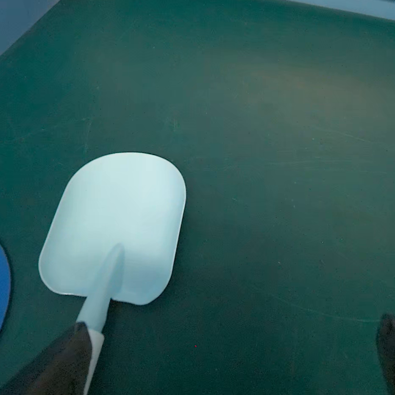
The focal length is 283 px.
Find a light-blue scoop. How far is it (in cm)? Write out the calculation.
Location: (114, 230)
Opposite edges: (43, 245), (163, 290)
Span in pixels = √((163 - 43)² + (290 - 245)²) = 128 px
Physical span ≈ 6.6 cm
Distance = focal length × physical span / span in pixels = 283 × 6.6 / 128 = 14.6 cm
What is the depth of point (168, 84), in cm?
25.7
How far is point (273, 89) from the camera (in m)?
0.267
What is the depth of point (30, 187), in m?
0.187
